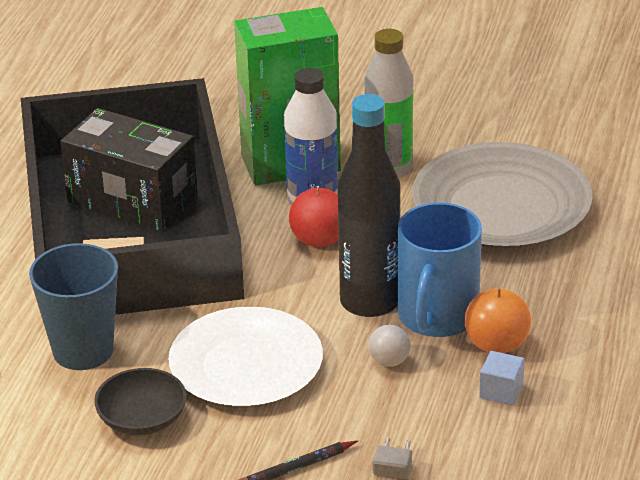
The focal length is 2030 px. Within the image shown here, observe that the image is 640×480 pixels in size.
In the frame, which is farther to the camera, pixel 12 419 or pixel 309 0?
pixel 309 0

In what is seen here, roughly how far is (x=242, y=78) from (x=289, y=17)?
8.1 centimetres

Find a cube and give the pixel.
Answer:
(501, 378)

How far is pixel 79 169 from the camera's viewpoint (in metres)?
2.121

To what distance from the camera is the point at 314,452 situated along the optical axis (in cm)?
182.6

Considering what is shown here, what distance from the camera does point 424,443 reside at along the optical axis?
1848 millimetres

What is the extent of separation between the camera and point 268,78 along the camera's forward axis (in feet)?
6.907

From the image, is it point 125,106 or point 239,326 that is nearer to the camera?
point 239,326

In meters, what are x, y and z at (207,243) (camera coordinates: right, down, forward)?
(-0.110, 0.003, 1.976)

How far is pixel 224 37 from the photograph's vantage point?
7.973 feet

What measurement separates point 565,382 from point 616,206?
0.961 feet

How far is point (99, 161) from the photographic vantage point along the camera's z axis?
82.67 inches

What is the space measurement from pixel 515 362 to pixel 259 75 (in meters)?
0.432

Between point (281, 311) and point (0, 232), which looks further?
point (0, 232)

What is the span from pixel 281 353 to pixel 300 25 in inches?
14.58

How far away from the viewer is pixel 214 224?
2121 millimetres

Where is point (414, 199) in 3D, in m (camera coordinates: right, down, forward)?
(0.099, -0.042, 2.118)

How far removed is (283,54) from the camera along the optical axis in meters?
2.093

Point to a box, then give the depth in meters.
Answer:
(129, 169), 2.084 meters
